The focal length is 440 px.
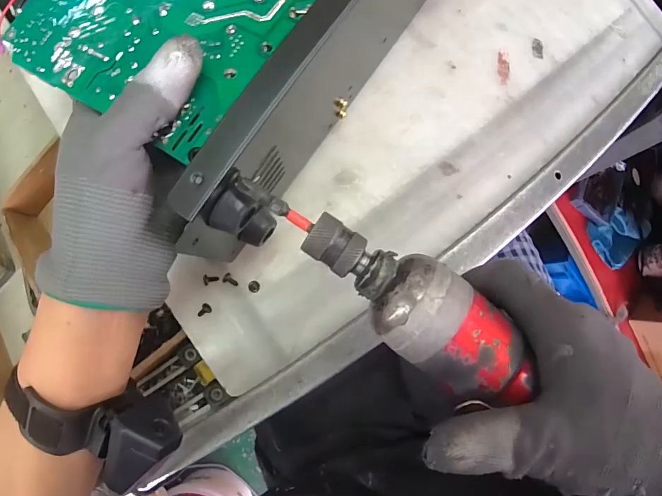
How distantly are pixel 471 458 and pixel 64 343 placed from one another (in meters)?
0.181

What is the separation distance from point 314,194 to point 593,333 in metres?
0.196

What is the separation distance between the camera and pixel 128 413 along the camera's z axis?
184 millimetres

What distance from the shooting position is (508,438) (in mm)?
139

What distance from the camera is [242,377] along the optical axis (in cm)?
28.1

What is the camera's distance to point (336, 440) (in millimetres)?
316

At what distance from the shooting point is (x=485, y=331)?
164 mm

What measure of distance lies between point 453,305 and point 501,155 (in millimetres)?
185

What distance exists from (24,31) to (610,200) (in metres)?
0.966

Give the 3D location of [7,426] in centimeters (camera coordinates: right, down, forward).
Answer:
(-17.8, 10.2, 17.9)

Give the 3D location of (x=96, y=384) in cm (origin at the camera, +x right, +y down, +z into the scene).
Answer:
(-11.7, 7.0, 18.9)

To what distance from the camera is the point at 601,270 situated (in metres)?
0.764

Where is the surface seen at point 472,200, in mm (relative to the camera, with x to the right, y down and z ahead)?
(102, -34, 297)

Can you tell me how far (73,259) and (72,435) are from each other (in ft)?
0.341

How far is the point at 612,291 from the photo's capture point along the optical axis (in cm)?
76.6

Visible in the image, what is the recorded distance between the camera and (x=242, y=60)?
18.8cm

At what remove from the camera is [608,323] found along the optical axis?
150 millimetres
